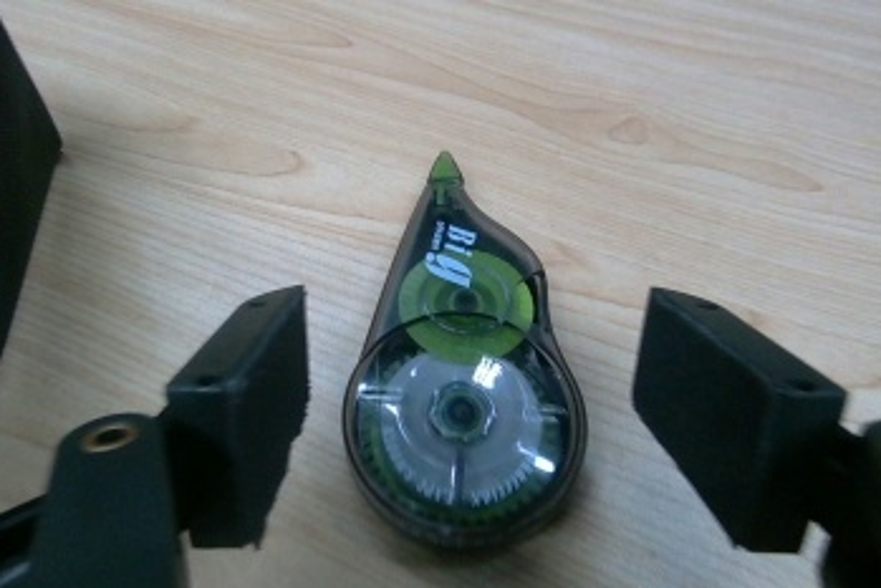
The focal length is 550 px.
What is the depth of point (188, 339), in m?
0.134
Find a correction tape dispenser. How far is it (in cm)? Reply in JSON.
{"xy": [465, 412], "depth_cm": 11.0}
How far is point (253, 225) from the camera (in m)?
0.154
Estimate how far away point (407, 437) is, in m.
0.108
